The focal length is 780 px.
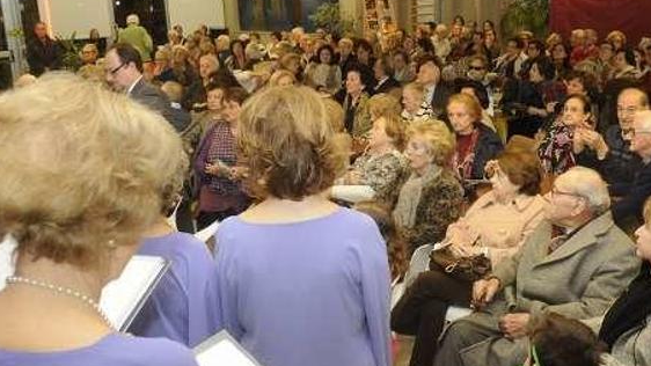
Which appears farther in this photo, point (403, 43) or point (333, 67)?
point (403, 43)

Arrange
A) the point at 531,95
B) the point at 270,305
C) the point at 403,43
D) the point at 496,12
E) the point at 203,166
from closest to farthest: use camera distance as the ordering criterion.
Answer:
the point at 270,305 → the point at 203,166 → the point at 531,95 → the point at 403,43 → the point at 496,12

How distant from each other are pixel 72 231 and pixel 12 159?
0.12 m

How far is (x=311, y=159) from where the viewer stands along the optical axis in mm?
2013

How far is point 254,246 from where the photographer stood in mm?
1968

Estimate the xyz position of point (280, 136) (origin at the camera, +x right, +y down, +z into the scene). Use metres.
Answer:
(-0.11, -0.12, 2.00)

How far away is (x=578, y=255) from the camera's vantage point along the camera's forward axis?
133 inches

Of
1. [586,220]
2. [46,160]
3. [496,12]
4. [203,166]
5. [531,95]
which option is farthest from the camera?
[496,12]

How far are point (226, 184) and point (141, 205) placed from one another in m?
4.37

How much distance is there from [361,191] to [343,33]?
11252 millimetres

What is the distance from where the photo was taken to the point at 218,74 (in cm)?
716

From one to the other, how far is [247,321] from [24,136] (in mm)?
1049

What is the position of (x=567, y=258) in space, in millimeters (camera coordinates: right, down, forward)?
(1072, 336, 3409)

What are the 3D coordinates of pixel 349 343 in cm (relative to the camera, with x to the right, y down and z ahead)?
(6, 42, 202)

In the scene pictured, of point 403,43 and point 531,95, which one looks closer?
point 531,95

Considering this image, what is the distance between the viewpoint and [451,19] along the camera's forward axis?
1800 cm

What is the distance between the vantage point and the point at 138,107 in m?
1.17

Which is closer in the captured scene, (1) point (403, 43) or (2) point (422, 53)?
(2) point (422, 53)

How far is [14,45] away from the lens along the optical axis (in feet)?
45.8

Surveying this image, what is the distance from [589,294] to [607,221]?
340mm

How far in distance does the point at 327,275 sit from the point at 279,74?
5103mm

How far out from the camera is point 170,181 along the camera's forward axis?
3.97 feet

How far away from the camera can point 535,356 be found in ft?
8.34
